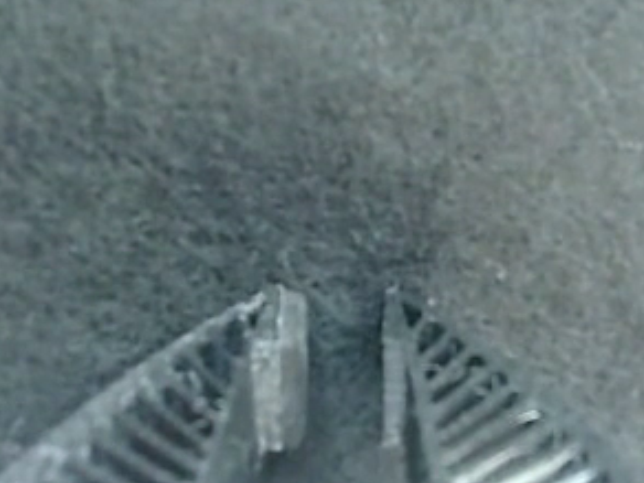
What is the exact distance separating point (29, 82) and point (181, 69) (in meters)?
0.019

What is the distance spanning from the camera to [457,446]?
4.41 inches

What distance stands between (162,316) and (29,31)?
41mm

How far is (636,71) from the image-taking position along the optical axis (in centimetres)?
13.3

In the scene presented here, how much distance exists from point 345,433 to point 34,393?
0.134 ft

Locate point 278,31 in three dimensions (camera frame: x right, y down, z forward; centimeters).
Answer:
(-0.6, -2.8, 13.0)

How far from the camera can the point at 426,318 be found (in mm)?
128

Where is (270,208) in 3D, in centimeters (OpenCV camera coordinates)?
(-0.7, -0.4, 13.2)

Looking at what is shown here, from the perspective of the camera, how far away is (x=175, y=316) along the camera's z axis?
0.133 metres

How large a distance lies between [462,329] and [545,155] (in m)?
0.026

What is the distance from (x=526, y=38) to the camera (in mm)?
132

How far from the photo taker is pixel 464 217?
0.129 meters

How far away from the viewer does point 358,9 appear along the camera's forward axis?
0.428 feet

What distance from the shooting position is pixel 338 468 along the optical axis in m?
0.137

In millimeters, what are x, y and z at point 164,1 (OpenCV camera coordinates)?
(-21, -31, 129)

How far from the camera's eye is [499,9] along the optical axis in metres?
0.132

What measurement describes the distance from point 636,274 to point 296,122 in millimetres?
47
